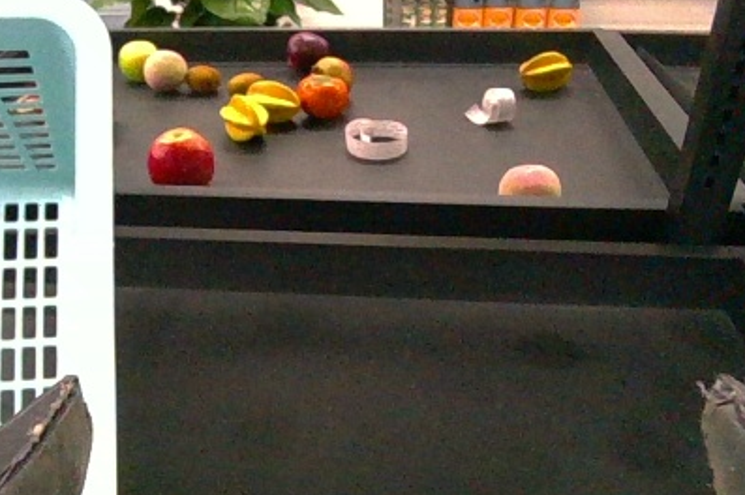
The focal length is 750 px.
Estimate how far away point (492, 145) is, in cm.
118.8
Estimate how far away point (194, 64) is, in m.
1.629
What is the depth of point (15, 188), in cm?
49.3
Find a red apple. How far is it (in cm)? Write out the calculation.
Position in the image: (179, 156)
Opposite edges: (149, 156), (212, 156)
Size in pixels = 212 − 149 = 63 px
Physical size ≈ 9.0 cm
Depth = focal length × physical size / size in pixels = 750 × 9.0 / 63 = 107.1 cm
